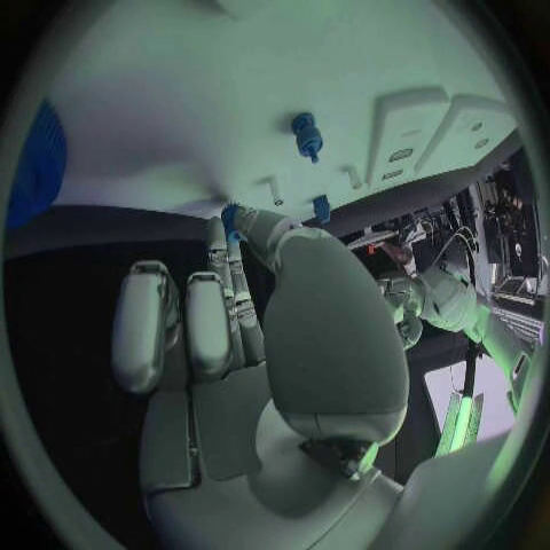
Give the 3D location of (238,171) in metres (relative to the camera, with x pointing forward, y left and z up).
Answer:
(0.097, 0.022, 0.058)

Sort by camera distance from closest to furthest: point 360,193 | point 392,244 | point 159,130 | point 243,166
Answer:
point 159,130 → point 243,166 → point 360,193 → point 392,244

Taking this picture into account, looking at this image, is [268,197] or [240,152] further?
[268,197]

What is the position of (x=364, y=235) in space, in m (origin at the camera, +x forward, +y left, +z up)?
(1.388, -0.961, 0.324)

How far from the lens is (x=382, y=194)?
0.646 feet

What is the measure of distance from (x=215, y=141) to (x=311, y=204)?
14.9 cm

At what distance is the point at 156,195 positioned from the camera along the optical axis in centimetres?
8.6

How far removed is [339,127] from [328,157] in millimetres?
29

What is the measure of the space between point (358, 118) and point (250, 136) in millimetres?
66

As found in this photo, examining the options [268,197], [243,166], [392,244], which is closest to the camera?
[243,166]

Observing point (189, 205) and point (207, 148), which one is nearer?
point (207, 148)

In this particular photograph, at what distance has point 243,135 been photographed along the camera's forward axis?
2.74 inches

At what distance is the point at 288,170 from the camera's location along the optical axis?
0.111 m

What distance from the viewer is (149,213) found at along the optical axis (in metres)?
0.110

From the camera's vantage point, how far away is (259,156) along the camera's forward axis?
8.8 centimetres

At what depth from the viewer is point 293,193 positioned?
0.150m

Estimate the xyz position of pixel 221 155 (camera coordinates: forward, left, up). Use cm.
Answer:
(7.8, 2.9, 5.7)

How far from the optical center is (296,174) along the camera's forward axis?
11.8cm

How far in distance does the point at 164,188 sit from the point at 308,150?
9.3cm

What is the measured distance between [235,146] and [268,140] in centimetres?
2.0

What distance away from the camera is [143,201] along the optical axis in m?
0.084

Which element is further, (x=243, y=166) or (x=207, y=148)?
(x=243, y=166)

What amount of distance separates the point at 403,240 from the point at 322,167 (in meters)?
1.567
